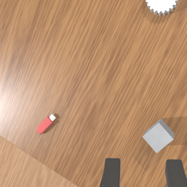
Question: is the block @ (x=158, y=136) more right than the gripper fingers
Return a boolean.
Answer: True

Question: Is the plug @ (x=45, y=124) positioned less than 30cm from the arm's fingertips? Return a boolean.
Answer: True

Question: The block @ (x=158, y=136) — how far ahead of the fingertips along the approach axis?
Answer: About 3.9in.

